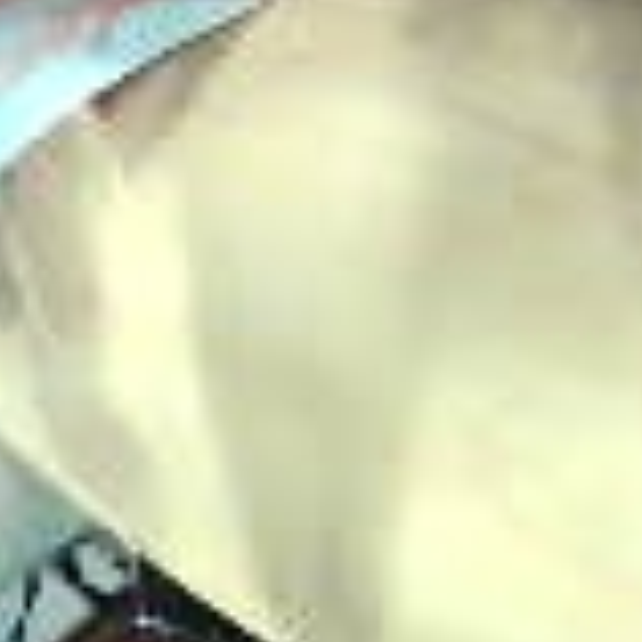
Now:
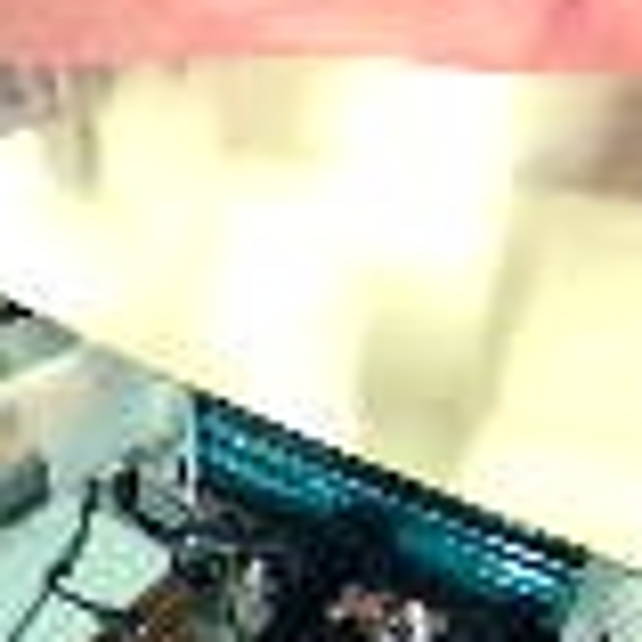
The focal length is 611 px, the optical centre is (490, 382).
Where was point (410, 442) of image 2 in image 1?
out of view
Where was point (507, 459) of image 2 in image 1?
out of view
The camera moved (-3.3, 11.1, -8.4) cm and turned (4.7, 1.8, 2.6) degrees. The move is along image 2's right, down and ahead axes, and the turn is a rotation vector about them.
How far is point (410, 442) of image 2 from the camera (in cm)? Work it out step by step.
Match in image 1: out of view, so can't triangulate
Estimated depth ≈ 32.3 cm
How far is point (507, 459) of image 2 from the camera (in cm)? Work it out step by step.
Match in image 1: out of view, so can't triangulate
Estimated depth ≈ 30.3 cm
